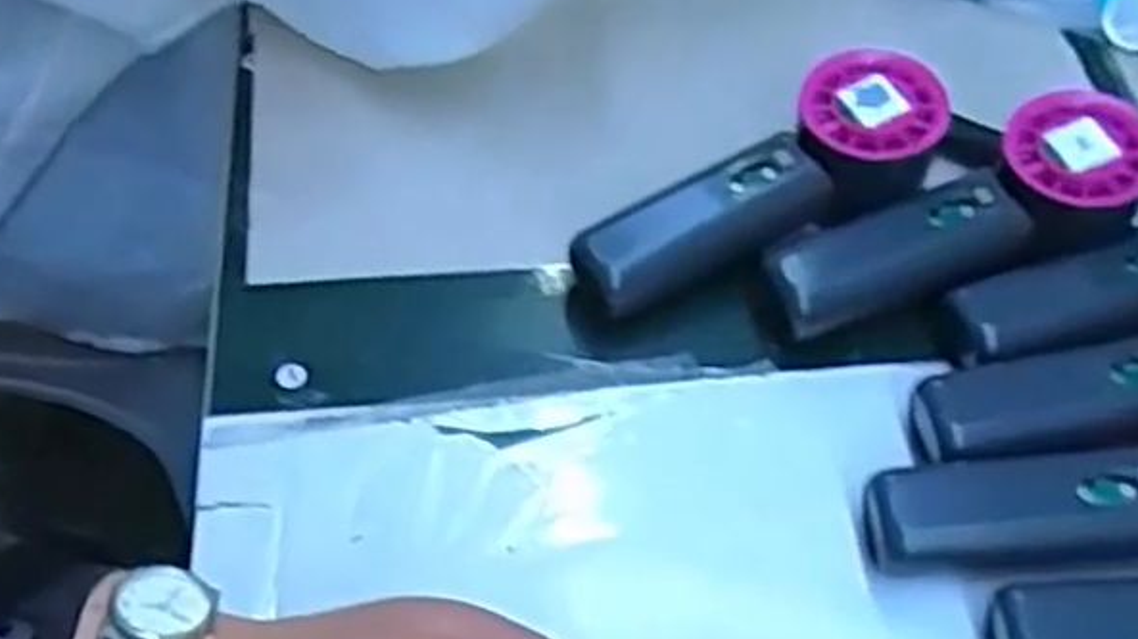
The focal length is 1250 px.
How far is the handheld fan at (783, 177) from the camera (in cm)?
48.5
